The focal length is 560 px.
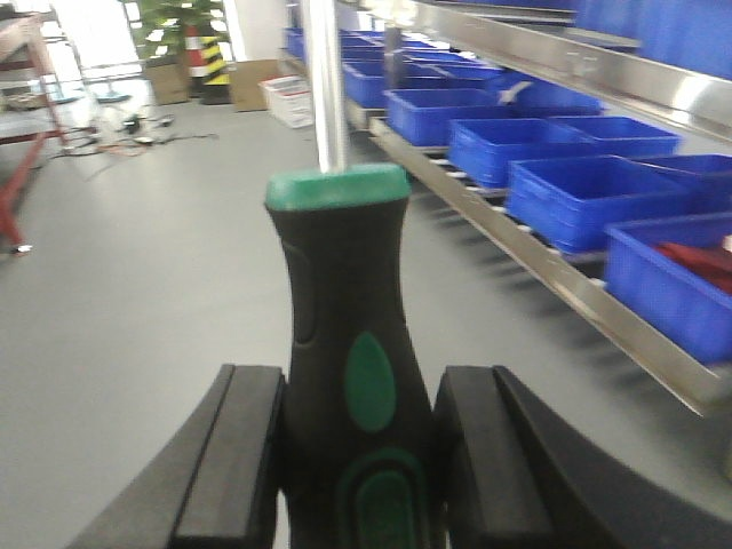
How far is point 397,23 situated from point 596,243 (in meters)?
1.145

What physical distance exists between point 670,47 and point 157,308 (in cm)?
176.7

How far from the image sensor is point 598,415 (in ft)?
4.945

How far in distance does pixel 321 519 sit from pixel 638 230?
1429mm

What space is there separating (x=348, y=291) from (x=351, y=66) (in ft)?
10.038

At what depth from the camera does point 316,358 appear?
10.3 cm

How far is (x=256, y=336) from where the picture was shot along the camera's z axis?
1.897m

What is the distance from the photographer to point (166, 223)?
8.734 ft

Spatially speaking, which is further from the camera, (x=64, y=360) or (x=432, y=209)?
(x=432, y=209)

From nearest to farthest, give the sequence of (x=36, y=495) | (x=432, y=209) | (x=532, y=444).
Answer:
1. (x=532, y=444)
2. (x=36, y=495)
3. (x=432, y=209)

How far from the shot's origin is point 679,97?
3.347ft

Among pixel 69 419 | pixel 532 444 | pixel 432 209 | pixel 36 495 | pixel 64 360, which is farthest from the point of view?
pixel 432 209

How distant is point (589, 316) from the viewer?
1418 millimetres

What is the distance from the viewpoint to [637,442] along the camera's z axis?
4.682ft

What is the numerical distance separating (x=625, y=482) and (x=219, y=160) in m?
3.446

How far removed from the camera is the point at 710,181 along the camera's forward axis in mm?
1658

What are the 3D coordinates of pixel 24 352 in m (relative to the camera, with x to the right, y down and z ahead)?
(-1.130, 0.321, 1.900)

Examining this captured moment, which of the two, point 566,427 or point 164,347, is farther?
point 164,347

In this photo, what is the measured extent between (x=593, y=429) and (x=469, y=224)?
116.2cm

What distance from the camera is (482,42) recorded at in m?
1.616

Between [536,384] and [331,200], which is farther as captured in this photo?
[536,384]

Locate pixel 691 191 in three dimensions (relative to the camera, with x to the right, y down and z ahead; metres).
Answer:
(0.913, -0.182, 1.591)

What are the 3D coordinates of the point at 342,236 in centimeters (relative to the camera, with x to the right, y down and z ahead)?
(-0.4, -0.4, 9.9)
